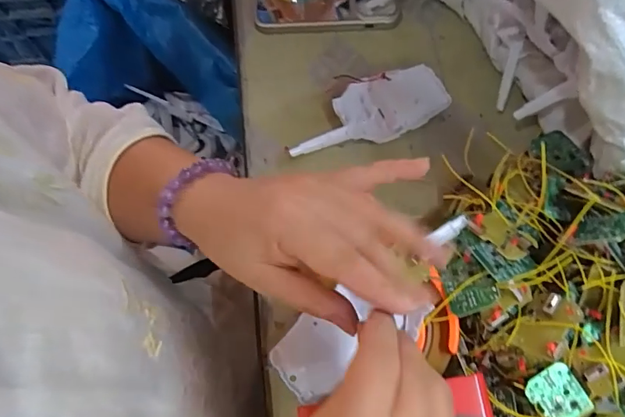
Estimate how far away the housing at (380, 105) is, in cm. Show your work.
Endpoints: (288, 150), (451, 100)
True span ≈ 16.2 cm
Span in pixels = √((451 - 288)² + (150 - 100)²) = 170 px
Focal length ≈ 450 px
Depth = focal length · true span / span in pixels = 450 · 16.2 / 170 = 42.9 cm
